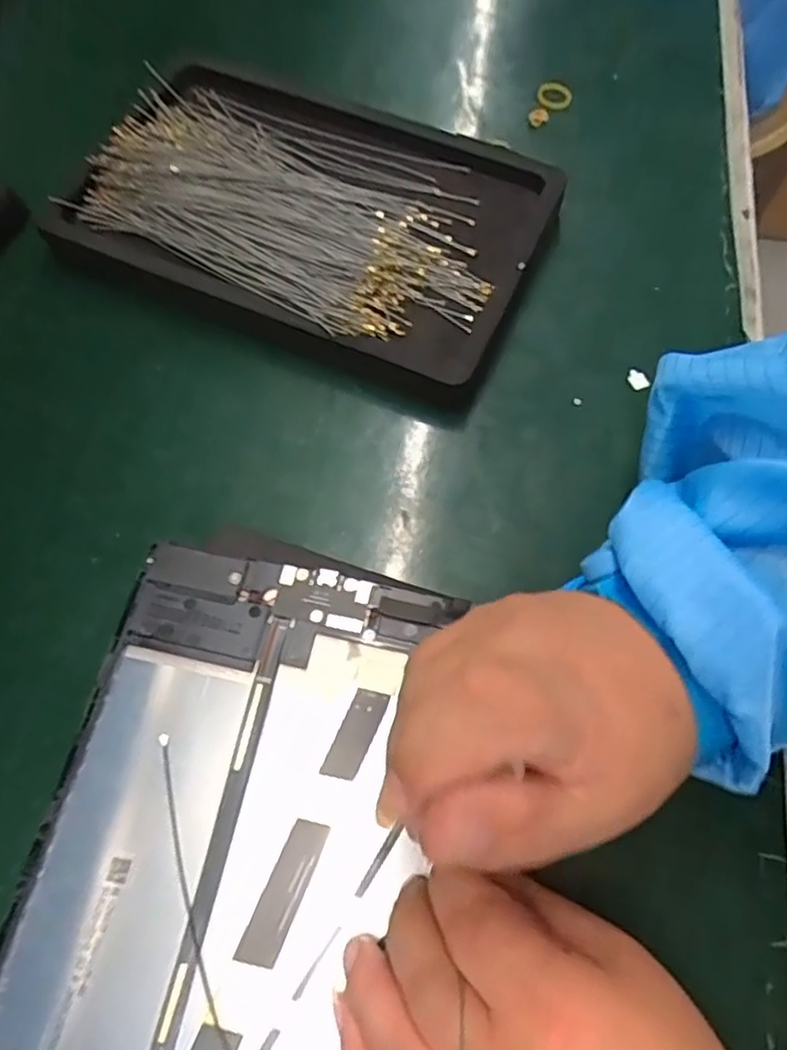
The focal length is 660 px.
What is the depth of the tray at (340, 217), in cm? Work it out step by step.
Opposite edges: (106, 137), (517, 294)
Real span ≈ 23.8 cm
Span in pixels = √((517 - 106)² + (294 - 137)²) = 440 px
Distance from the camera = focal length × real span / span in pixels = 660 × 23.8 / 440 = 35.7 cm
